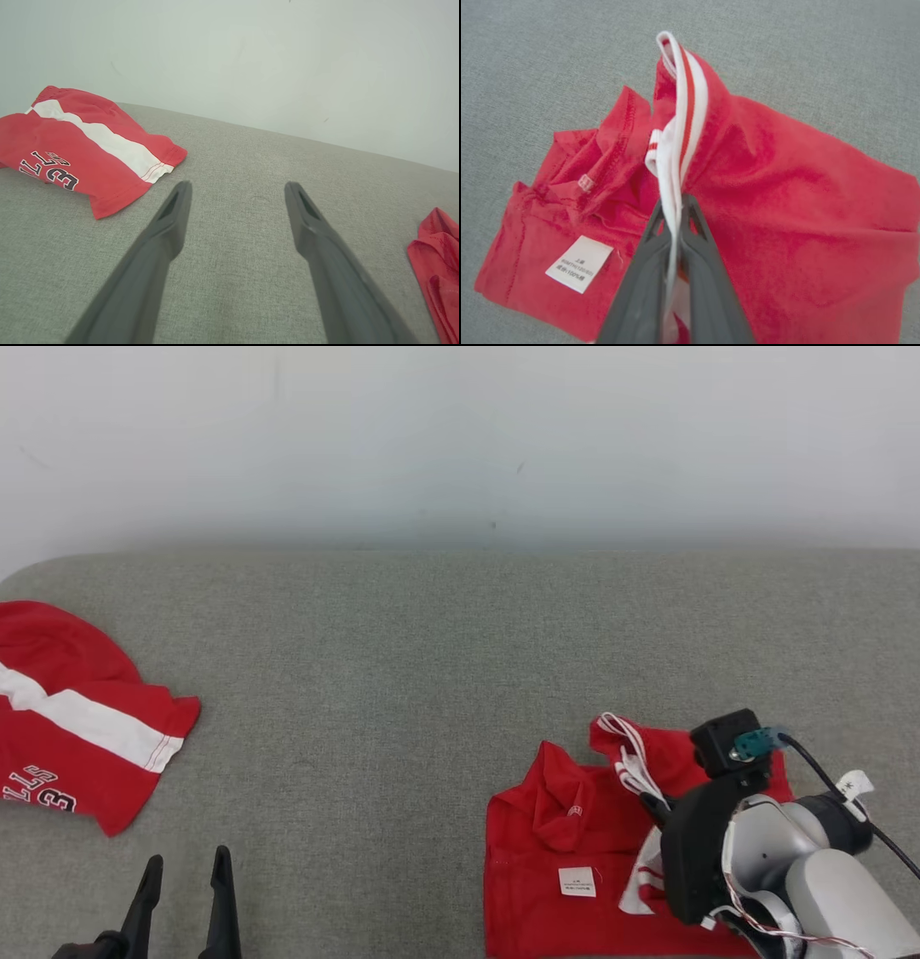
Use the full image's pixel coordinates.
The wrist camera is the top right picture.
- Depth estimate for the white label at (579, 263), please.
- Approximately 15.4 cm.
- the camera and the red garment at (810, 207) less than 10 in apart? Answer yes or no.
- Yes.
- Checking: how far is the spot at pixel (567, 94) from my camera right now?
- Approximately 22.2 cm.
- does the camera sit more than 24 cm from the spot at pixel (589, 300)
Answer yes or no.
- No.
